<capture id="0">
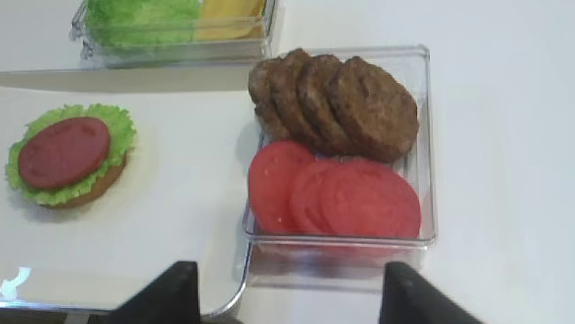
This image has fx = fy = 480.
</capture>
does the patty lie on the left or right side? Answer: Right
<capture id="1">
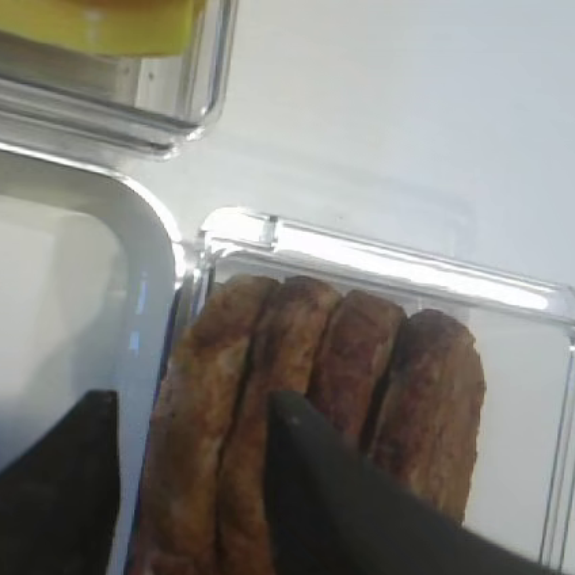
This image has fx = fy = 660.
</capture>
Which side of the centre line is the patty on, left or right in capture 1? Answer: Left
